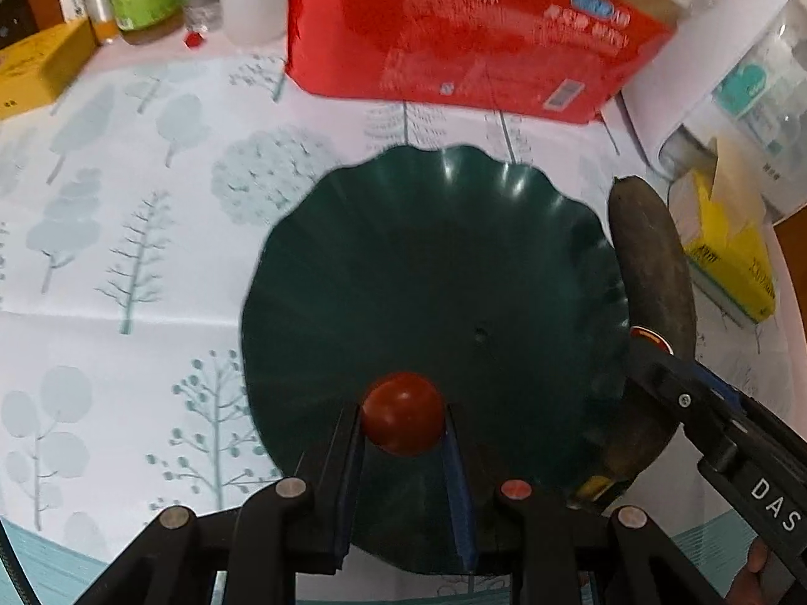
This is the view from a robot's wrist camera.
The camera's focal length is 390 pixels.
Operator: Dragging the mouse pointer from the banana to the small red tomato @ (401,404) in this image, which way would it move, right or left?
Robot: Left
Operator: If you walked around to the far side and faced the camera, would the small red tomato @ (401,404) be on your left or right relative to the banana?
Robot: Right
Operator: Treated as a south-up map, would the small red tomato @ (401,404) lie to the north of the banana?
Robot: Yes
